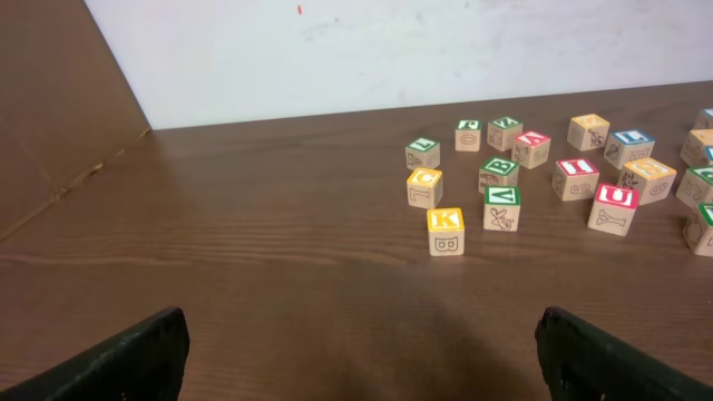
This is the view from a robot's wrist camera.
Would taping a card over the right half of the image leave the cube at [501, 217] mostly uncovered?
No
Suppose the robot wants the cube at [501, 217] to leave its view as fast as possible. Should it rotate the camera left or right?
Left
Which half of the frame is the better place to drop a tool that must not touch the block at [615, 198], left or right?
Left
